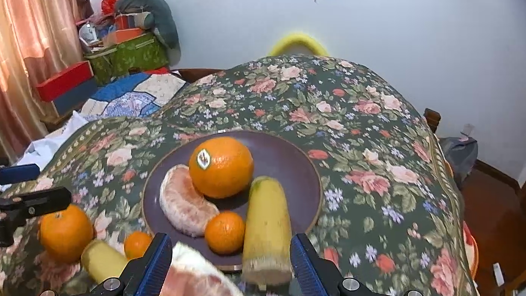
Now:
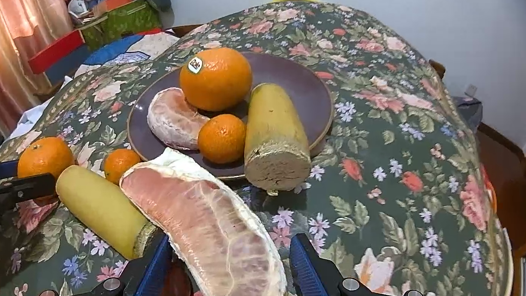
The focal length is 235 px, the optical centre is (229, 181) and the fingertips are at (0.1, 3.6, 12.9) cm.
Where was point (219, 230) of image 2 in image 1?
out of view
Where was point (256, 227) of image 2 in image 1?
out of view
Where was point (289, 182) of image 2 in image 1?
[275, 280]
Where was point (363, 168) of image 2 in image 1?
[341, 256]
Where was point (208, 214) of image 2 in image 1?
out of view
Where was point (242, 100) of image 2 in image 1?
[244, 189]
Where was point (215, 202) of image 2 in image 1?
[218, 294]
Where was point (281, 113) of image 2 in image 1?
[274, 225]
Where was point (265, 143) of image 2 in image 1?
[259, 258]
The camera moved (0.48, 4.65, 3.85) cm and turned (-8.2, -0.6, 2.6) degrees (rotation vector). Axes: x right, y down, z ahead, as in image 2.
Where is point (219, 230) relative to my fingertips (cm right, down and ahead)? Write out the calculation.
In image 1: out of view, so can't triangulate
Depth by eye ≈ 11.3 cm
Right of the camera = (x − centre x) × depth / focal length = (219 − 229) × 11.3 / 235 = -0.5 cm
Down from the camera = (y − centre y) × depth / focal length = (230 − 181) × 11.3 / 235 = 2.4 cm
From the fingertips = (right, down, depth) − fingertips = (-0.5, 2.4, 11.3) − (0.1, 3.6, 12.9) = (-0.6, -1.2, -1.6) cm
Would closing now pinch that exact spot? maybe
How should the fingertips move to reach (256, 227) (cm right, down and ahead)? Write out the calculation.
In image 1: out of view, so can't triangulate
Depth by eye ≈ 12.4 cm
Right of the camera = (x − centre x) × depth / focal length = (256 − 229) × 12.4 / 235 = 1.4 cm
Down from the camera = (y − centre y) × depth / focal length = (227 − 181) × 12.4 / 235 = 2.4 cm
From the fingertips = (right, down, depth) − fingertips = (1.4, 2.4, 12.4) − (0.1, 3.6, 12.9) = (1.3, -1.2, -0.5) cm
Would closing now pinch that exact spot? maybe
